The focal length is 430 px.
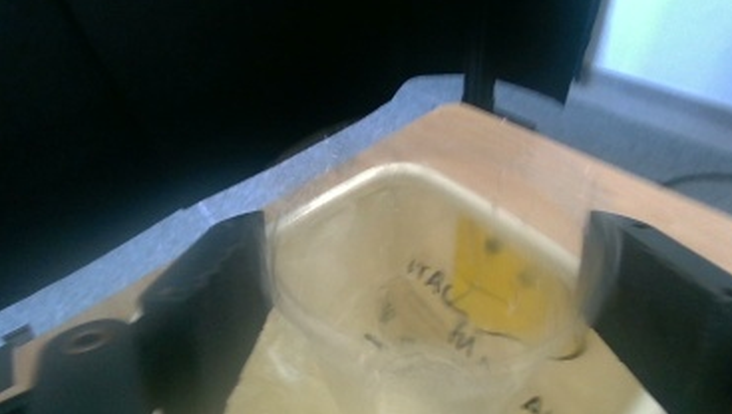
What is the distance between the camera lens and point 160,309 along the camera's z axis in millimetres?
64

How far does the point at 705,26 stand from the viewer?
1342 mm

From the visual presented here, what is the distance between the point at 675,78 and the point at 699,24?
0.606 ft

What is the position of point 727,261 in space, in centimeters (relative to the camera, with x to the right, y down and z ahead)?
(27.6, 4.2, 31.4)

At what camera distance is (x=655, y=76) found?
1523mm

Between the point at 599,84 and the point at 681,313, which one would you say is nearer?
the point at 681,313

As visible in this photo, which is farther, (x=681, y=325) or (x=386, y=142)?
(x=386, y=142)

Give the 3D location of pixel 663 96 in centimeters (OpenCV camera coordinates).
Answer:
(108.9, -40.5, 152.4)

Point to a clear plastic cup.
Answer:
(418, 301)

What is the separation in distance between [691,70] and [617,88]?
25.3 centimetres

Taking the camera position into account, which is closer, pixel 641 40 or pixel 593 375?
pixel 593 375

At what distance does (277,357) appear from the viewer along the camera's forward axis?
0.307 metres

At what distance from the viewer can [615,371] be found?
264 millimetres

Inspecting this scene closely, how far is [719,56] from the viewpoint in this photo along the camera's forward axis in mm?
1342

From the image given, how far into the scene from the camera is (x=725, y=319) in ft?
0.198

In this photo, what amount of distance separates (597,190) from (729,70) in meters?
1.415

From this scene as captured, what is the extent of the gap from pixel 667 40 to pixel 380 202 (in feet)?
5.569

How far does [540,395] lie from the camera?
26.2 centimetres
